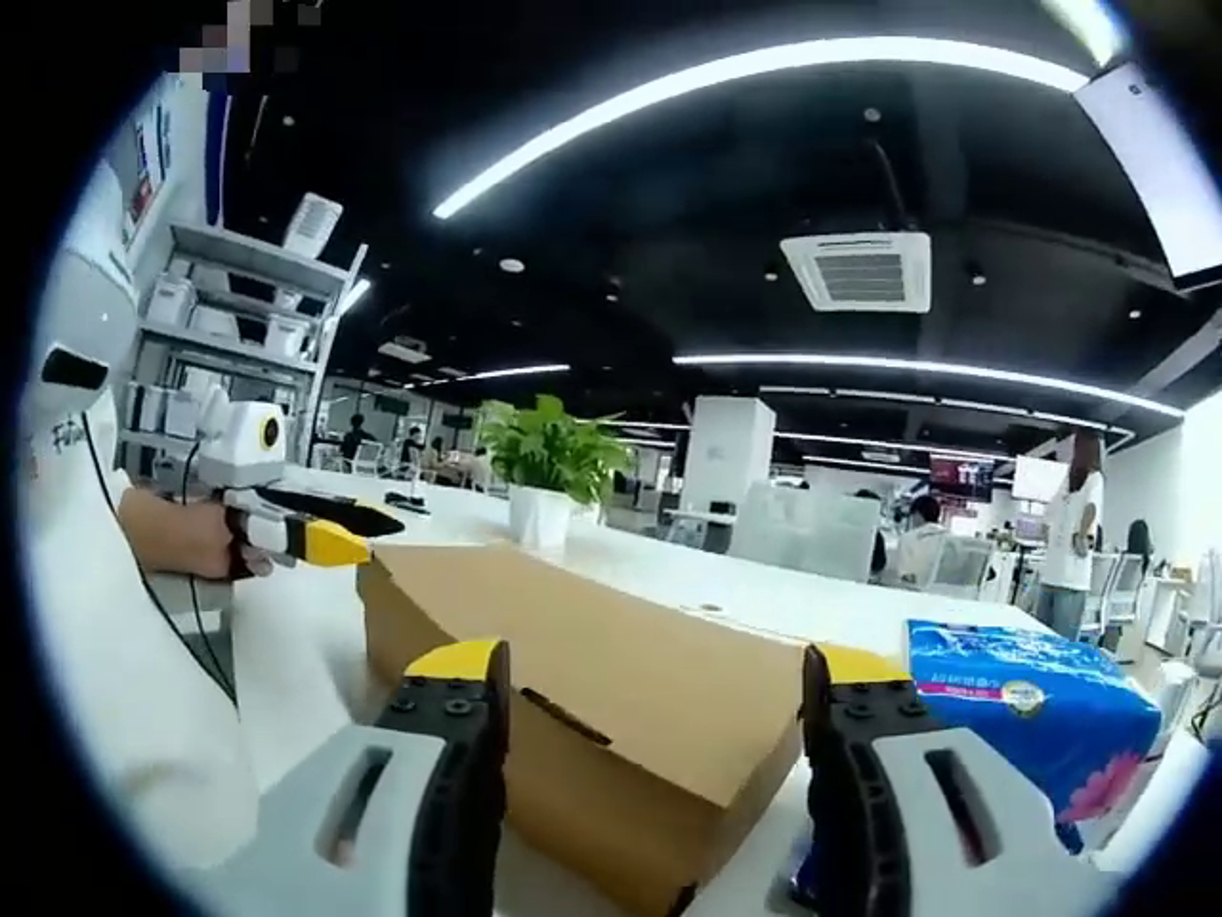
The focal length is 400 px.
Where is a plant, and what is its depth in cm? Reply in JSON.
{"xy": [548, 449], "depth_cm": 84.4}
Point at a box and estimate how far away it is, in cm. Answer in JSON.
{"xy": [655, 740], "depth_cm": 10.7}
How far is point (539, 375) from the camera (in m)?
5.583
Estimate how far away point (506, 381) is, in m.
5.528
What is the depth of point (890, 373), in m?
3.980
